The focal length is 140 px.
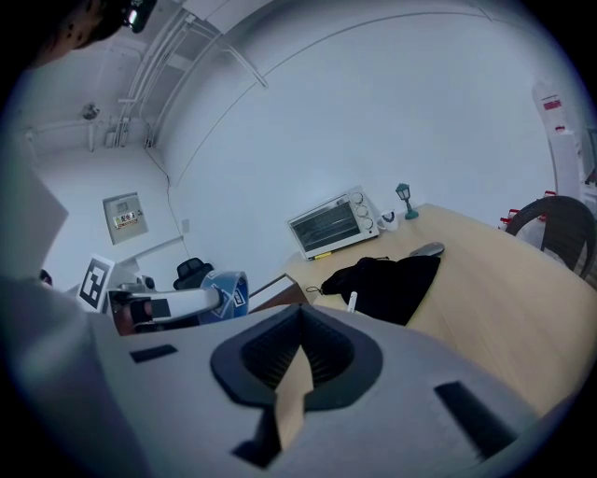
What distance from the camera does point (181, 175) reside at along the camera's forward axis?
1359 mm

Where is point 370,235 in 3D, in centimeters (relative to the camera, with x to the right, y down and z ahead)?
(33.4, 0.0, 62.2)

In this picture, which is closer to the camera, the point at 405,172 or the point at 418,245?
the point at 418,245

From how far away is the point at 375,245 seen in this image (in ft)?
1.91

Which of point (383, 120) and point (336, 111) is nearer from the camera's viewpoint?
point (383, 120)

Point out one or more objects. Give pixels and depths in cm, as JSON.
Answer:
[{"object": "tape", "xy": [222, 293], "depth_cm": 14.1}]

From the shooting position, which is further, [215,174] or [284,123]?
[215,174]

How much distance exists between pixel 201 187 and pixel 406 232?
1.74 m

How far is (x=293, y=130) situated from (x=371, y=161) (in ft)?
1.79

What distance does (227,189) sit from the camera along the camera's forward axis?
3.780 feet

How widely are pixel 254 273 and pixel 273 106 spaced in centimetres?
145.0

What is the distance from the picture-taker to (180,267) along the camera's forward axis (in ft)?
4.26

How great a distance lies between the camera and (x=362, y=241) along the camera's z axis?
2.263ft

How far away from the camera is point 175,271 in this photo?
1.37 m

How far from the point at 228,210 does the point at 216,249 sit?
538 mm

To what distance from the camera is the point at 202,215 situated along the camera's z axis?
4.527ft

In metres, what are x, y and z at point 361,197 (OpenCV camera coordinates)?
(0.271, -0.169, 0.581)

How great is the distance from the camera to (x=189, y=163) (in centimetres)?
125.1
